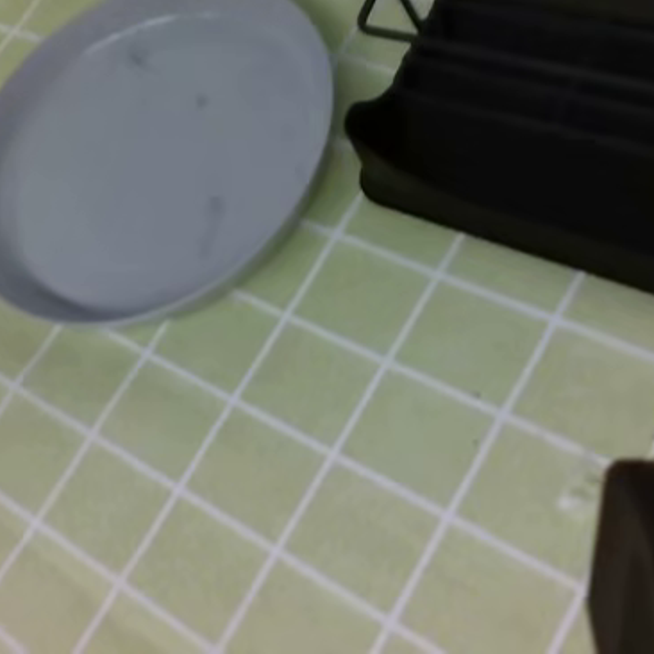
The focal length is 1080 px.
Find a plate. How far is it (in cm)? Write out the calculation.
Position in the image: (154, 145)
Opposite edges: (4, 298), (296, 6)
Apparent span = sqrt((296 - 4)**2 + (298 - 6)**2) = 413 px
True span ~ 18.6 cm
Depth = focal length * true span / apparent span = 1080 * 18.6 / 413 = 48.6 cm
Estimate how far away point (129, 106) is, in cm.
51.3
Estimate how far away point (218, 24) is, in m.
0.51
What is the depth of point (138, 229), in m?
0.48
